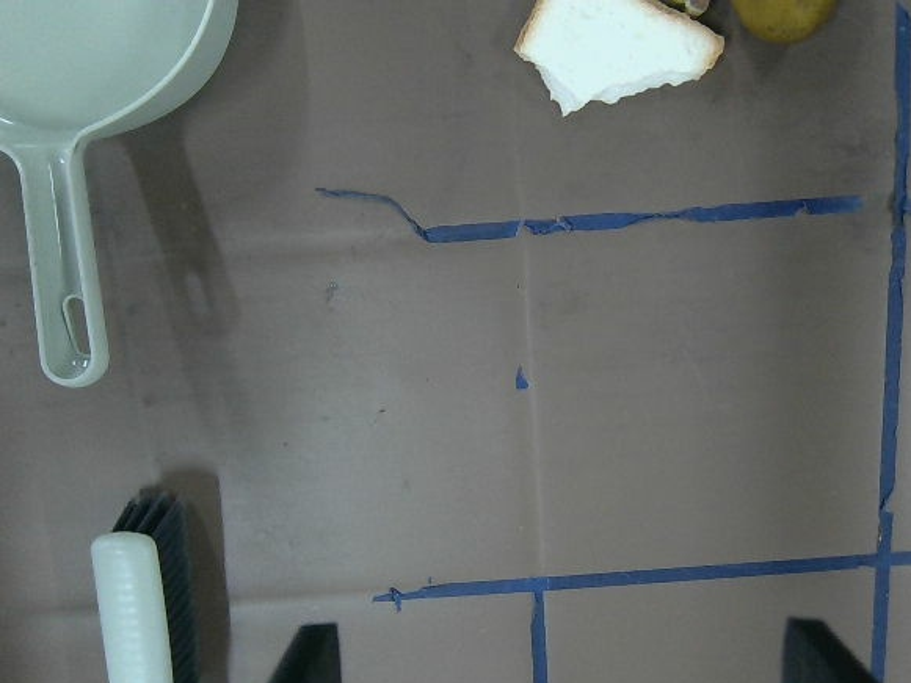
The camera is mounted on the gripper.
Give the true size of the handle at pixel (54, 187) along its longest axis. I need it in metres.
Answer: 0.129 m
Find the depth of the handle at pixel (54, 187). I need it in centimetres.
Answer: 38.0 cm
